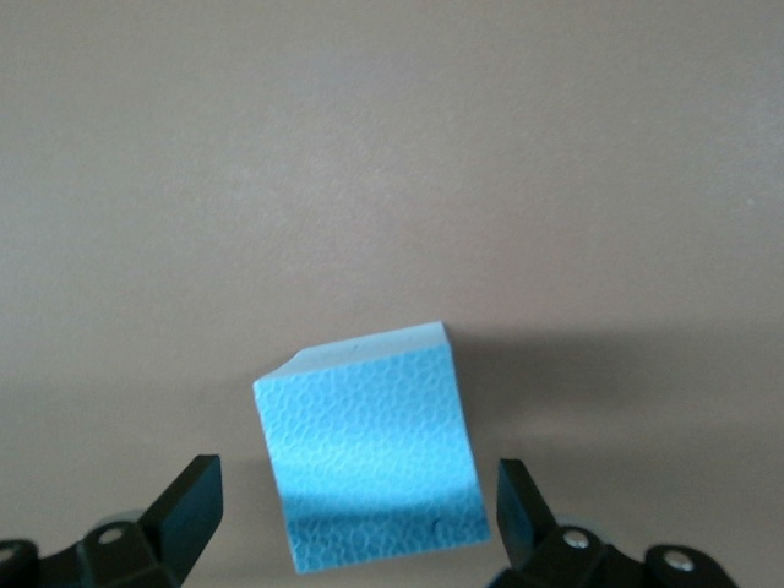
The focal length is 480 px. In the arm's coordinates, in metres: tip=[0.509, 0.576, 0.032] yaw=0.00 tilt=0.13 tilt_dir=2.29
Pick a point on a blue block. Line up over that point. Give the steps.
Blue block: pixel (369, 459)
Where the gripper would land: (363, 468)
Offset right in the image: about 0.005 m
Offset up in the image: about 0.014 m
Image right, in the arm's axes = (cos(yaw), sin(yaw)) = (cos(0.00), sin(0.00)) = (1.000, 0.000)
Image up, in the arm's axes = (-sin(yaw), cos(yaw)) = (0.000, 1.000)
Move = offset right * image right + offset up * image up = 0.005 * (1.000, 0.000) + 0.014 * (0.000, 1.000) = (0.005, 0.014) m
Target = tip + move = (0.509, 0.576) + (0.005, 0.014) = (0.514, 0.590) m
Length of the move = sqrt(0.005^2 + 0.014^2) = 0.015 m
Already lined up (within 0.02 m)? 0.015 < 0.02, so yes
